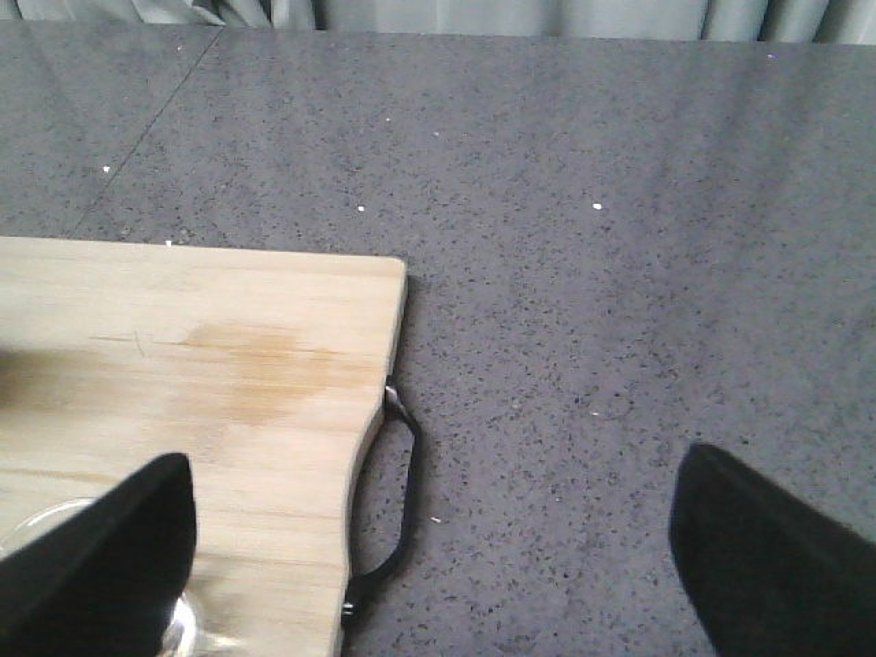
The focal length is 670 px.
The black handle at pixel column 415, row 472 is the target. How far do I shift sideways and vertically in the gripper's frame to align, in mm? Left: 11 millimeters, then down: 99 millimeters.
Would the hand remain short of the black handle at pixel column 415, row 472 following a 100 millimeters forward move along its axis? Yep.
